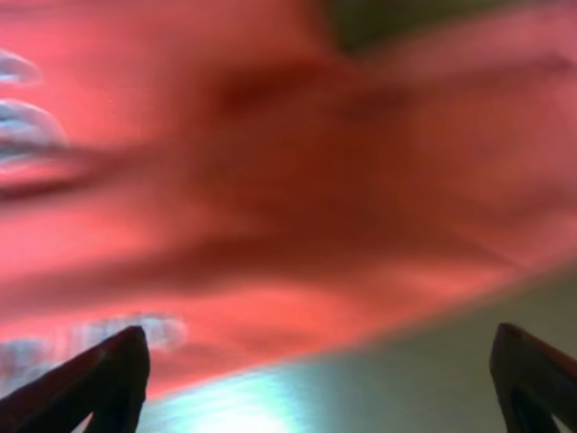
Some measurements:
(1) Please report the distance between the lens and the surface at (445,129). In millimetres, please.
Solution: 172 millimetres
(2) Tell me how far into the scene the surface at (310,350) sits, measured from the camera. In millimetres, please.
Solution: 175 millimetres
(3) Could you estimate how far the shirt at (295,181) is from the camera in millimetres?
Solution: 174 millimetres
